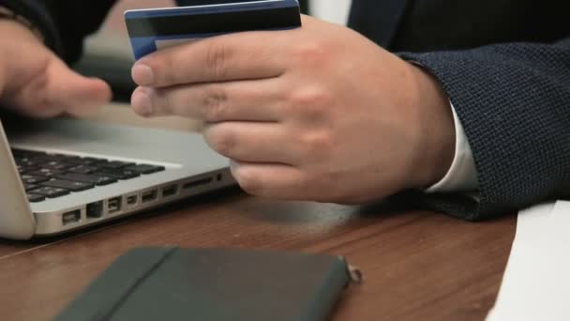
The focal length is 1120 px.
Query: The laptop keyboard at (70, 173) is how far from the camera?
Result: 651 millimeters
